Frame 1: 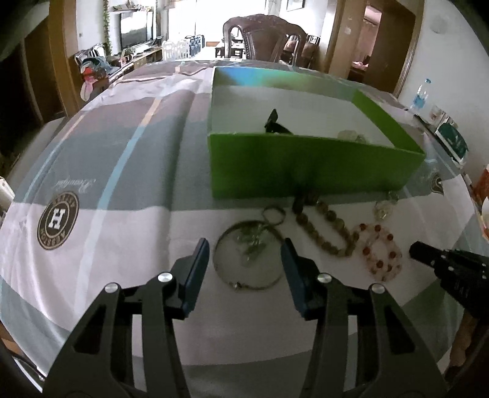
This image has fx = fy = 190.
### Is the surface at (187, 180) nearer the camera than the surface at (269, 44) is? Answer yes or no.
Yes.

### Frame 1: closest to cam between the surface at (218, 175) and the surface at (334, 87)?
The surface at (218, 175).

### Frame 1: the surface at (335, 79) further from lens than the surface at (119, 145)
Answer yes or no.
Yes.

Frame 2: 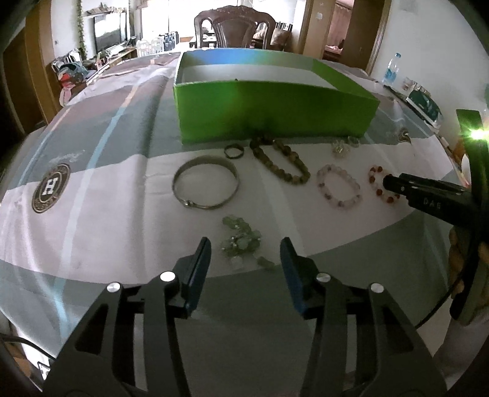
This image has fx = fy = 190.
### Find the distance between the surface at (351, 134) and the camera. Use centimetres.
About 24.7 cm.

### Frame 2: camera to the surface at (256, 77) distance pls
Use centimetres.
About 30.9 cm.

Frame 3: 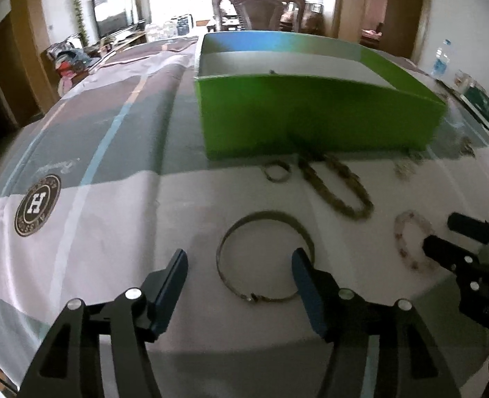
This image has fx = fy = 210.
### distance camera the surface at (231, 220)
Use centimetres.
About 14.5 cm.

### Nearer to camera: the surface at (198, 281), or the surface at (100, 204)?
The surface at (198, 281).

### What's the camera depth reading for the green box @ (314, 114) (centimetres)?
About 15.2 cm.

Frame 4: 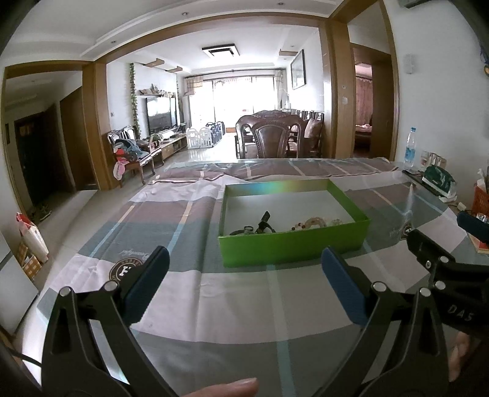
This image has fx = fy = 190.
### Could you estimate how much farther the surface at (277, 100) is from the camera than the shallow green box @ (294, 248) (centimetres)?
About 507.0 cm.

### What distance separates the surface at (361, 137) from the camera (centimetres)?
About 365.6 cm.

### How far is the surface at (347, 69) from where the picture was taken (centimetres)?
About 175.7 cm.

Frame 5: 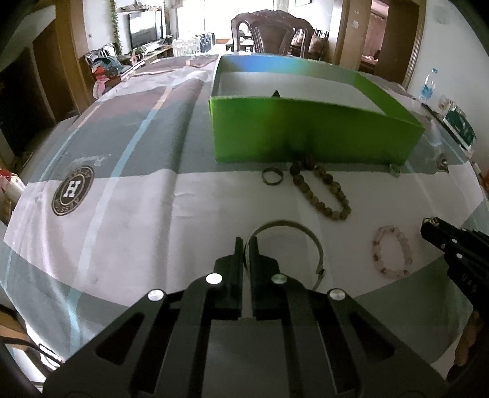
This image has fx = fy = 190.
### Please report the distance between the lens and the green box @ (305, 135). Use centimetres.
About 17.0 cm.

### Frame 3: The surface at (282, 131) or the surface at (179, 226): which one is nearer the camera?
The surface at (179, 226).

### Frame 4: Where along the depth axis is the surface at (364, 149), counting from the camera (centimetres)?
About 362.8 cm.

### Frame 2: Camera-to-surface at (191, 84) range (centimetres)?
About 14.6 cm.

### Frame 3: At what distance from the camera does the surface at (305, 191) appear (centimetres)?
About 16.1 cm.

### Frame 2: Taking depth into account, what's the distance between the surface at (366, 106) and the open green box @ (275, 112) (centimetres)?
About 14.4 cm.

